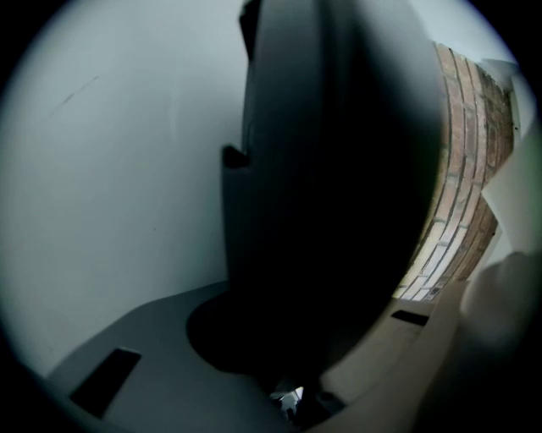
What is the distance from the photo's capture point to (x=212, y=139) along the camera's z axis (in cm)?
7.3

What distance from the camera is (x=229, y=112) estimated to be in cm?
7.0
